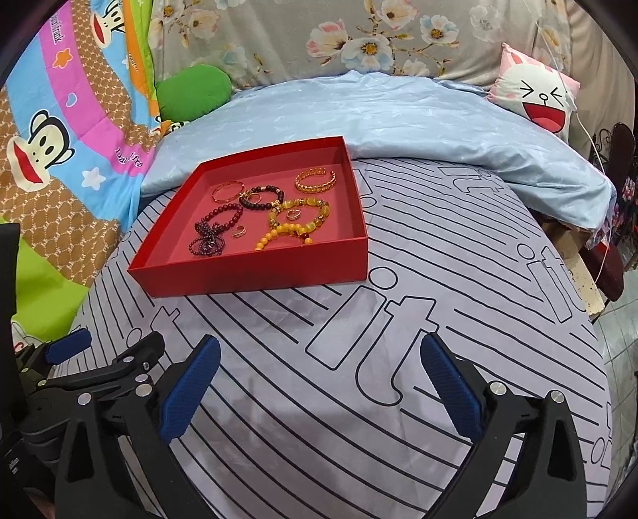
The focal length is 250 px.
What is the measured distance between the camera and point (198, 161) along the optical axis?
15.20 inches

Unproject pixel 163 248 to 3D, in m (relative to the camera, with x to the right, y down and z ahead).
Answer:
(-0.197, -0.026, 0.265)

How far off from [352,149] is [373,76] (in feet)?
2.443

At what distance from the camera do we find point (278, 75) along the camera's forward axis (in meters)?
0.835

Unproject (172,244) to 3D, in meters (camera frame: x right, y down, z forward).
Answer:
(-0.195, -0.032, 0.284)

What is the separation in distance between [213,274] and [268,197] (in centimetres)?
16.4

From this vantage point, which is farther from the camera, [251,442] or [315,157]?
[315,157]

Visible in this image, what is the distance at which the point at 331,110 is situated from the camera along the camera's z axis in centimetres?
49.1

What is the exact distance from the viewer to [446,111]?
47.0 cm

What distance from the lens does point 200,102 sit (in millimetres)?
735

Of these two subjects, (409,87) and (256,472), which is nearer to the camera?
(256,472)

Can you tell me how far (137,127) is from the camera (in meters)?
0.496

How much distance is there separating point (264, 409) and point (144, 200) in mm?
490

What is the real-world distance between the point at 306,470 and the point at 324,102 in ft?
2.371

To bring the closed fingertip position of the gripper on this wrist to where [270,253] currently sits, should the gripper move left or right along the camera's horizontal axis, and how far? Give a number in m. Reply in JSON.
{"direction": "left", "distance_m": 0.039}

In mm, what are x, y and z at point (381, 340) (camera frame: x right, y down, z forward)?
(46, 54, 178)

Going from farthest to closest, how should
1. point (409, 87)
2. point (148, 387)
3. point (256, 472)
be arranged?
point (409, 87) → point (256, 472) → point (148, 387)

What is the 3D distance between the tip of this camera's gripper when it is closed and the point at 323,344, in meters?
0.057

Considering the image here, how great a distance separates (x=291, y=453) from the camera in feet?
0.431

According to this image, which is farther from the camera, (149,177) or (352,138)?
(149,177)

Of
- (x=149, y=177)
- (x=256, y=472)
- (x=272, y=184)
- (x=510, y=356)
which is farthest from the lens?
(x=149, y=177)

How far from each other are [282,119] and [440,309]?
0.514 m

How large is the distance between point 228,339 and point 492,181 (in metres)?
0.425

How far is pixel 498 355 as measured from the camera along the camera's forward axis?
148 mm

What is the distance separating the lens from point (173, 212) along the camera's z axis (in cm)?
28.9

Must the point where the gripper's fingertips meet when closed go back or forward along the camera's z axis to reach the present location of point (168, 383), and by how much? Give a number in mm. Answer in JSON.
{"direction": "back", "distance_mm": 62}

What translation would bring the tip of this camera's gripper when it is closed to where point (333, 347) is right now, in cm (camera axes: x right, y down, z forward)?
(0.8, 2.3, 5.1)
